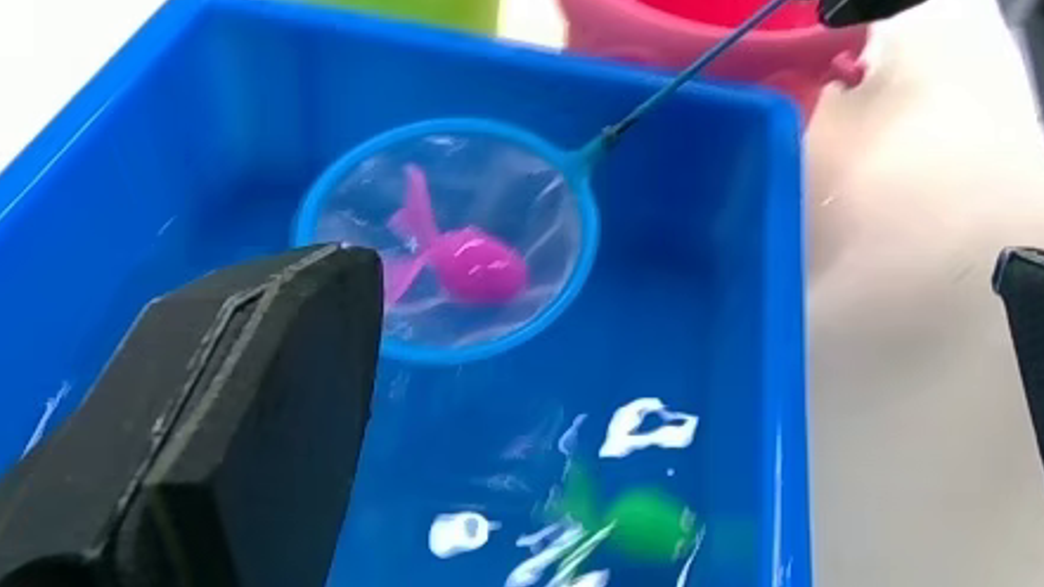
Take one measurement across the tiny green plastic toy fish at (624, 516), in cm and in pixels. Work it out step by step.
Real size ≈ 3.6 cm
Edges: (564, 496), (694, 540)
Size in pixels = √((694 − 564)² + (540 − 496)²) = 137 px
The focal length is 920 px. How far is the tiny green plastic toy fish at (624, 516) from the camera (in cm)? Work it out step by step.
Distance from the camera = focal length × real size ÷ size in pixels = 920 × 3.6 ÷ 137 = 24.2 cm
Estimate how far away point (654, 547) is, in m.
0.234
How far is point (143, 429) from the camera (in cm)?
6.0
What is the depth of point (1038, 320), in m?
0.093
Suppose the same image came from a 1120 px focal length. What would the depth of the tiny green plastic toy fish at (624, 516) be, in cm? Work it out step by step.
Distance from the camera = focal length × real size ÷ size in pixels = 1120 × 3.6 ÷ 137 = 29.4 cm
